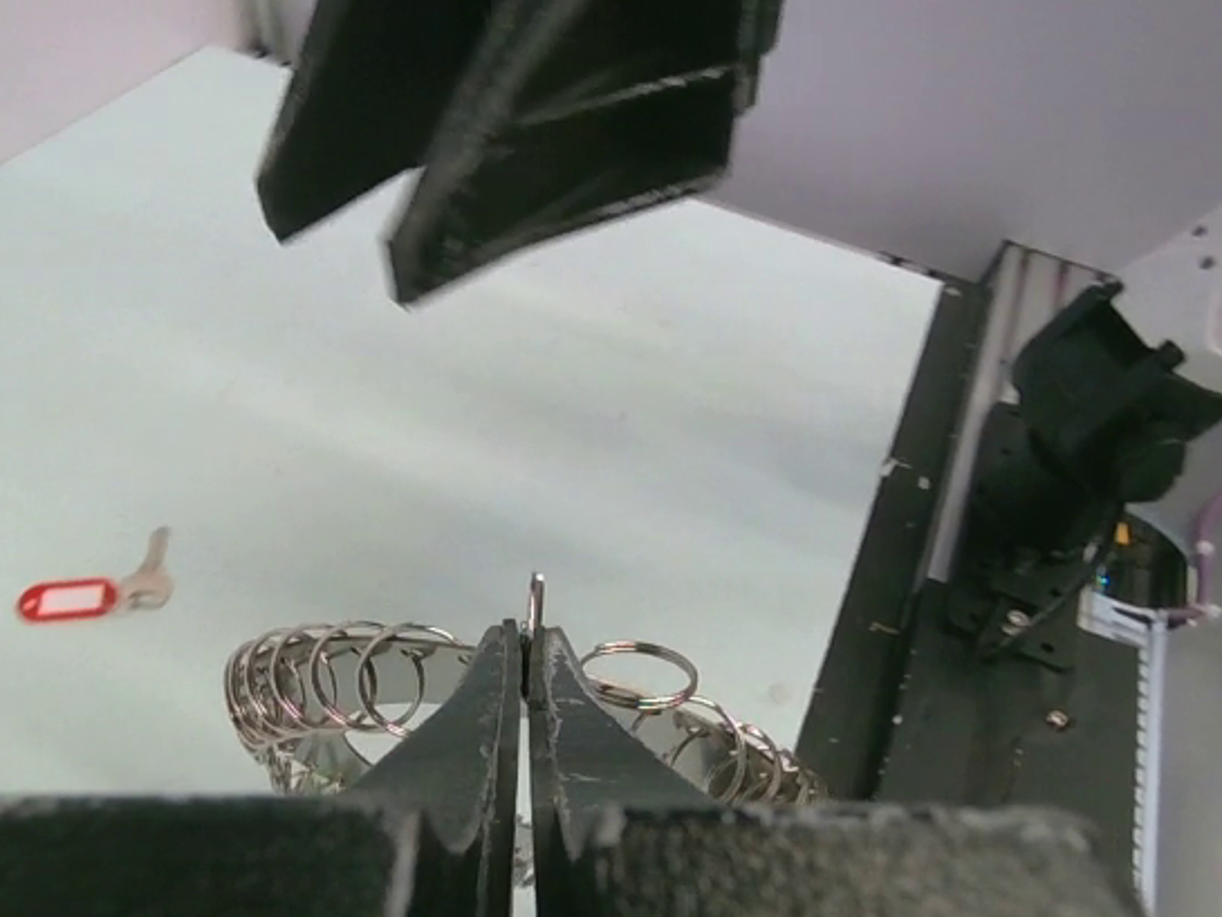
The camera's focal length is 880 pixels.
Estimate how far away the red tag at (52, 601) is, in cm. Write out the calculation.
Real span ≈ 4.9 cm
Opposite edges: (18, 605), (116, 595)
Span in pixels = √((116 - 18)² + (605 - 595)²) = 99 px
Distance from the camera = focal length × real span / span in pixels = 880 × 4.9 / 99 = 43.6 cm
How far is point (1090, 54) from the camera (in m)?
0.607
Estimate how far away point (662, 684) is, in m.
0.451
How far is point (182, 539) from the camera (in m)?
0.480
